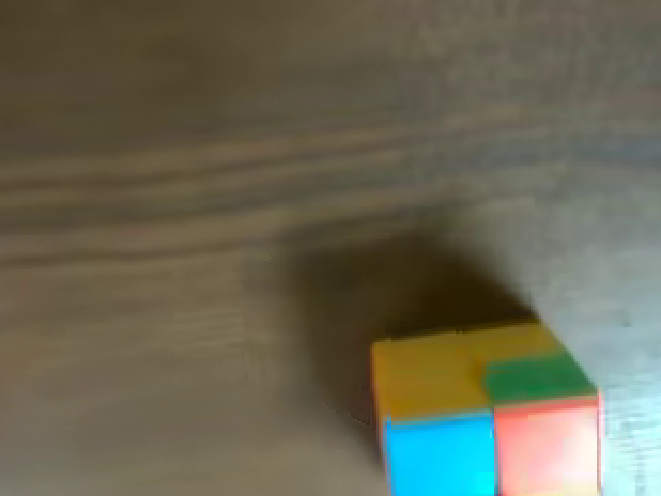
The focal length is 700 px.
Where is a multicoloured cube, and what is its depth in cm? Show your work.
Location: (488, 398)
Edge pixels: (387, 472), (599, 444)
Size in pixels = √((599 - 387)² + (472 - 444)²) = 214 px
Physical size ≈ 5.0 cm
Depth = focal length · physical size / size in pixels = 700 · 5.0 / 214 = 16.4 cm
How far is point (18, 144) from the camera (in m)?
0.177
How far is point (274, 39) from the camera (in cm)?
17.1
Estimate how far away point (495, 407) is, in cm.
15.9
